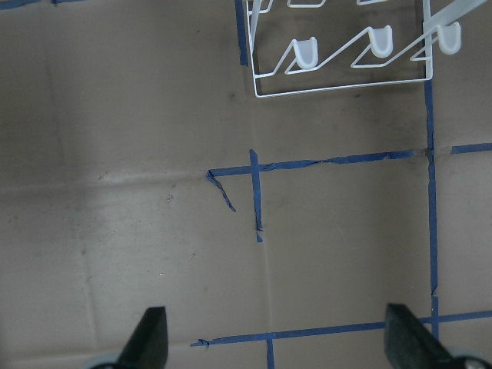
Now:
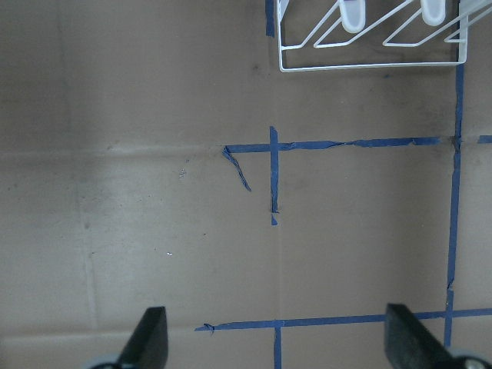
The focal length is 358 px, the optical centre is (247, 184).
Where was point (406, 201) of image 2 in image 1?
[385, 213]
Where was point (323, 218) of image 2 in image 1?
[306, 233]
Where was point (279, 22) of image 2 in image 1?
[251, 53]
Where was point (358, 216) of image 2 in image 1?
[339, 229]
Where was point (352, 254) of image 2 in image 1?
[336, 266]
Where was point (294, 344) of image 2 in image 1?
[286, 355]
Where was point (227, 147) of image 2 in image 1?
[210, 172]
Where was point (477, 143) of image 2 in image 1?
[450, 154]
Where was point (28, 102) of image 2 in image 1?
[24, 140]
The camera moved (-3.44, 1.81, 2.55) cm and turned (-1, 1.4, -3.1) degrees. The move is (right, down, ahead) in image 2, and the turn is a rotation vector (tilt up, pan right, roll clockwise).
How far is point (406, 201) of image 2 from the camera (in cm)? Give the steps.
Same point in image 1: (385, 213)
Lens distortion: small
Without the rotation = (385, 213) rotated by (1, -1.4, 3.1) degrees = (373, 214)
Parallax in x = 373 - 406 = -33 px
Pixels from centre = 373 - 247 = 126 px
Depth = (focal length × move right - pixels from centre × move ahead) / parallax = (358 × (-3.44) - 126 × 2.55) / (-33) = (-1231.52 - 321.3) / (-33) = -1552.82 / (-33) = 47.1 cm
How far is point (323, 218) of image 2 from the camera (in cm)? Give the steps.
Same point in image 1: (306, 233)
Lens distortion: small
Without the rotation = (306, 233) rotated by (1, -1.4, 3.1) degrees = (294, 229)
Parallax in x = 294 - 323 = -29 px
Pixels from centre = 294 - 247 = 47 px
Depth = (focal length × move right - pixels from centre × move ahead) / parallax = (358 × (-3.44) - 47 × 2.55) / (-29) = (-1231.52 - 119.85) / (-29) = -1351.37 / (-29) = 46.6 cm
